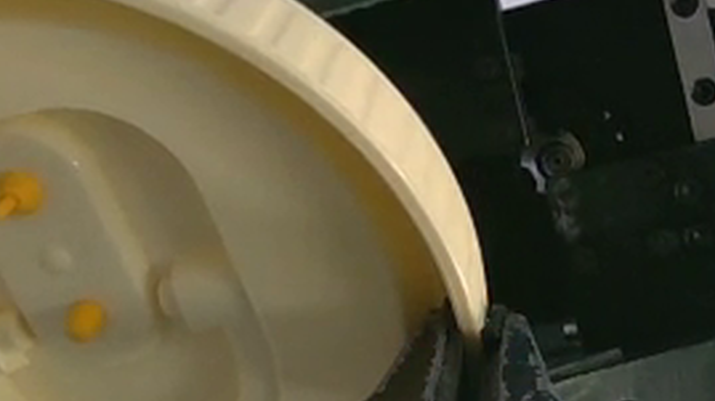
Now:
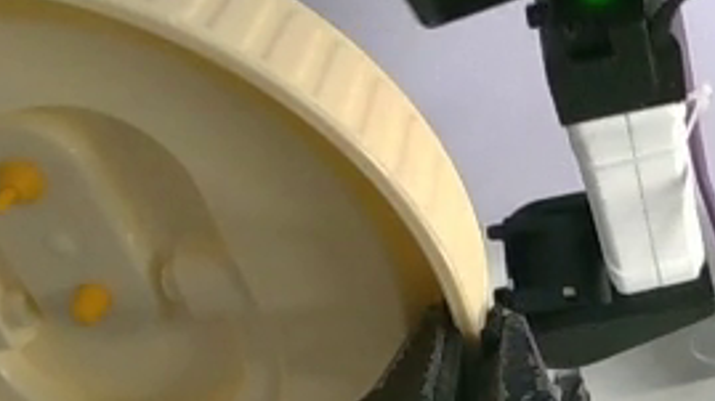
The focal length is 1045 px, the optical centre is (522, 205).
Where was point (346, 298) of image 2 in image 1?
moved
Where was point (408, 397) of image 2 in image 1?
on the gripper
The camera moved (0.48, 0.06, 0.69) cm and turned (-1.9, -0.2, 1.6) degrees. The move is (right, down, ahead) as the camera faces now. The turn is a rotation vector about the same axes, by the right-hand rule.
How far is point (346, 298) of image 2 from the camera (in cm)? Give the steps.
Same point in image 1: it moved, so can't triangulate
Depth by eye ≈ 14.5 cm
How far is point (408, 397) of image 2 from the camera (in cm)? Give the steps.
Same point in image 1: it moves with the camera, so can't triangulate
Depth by eye ≈ 10.7 cm
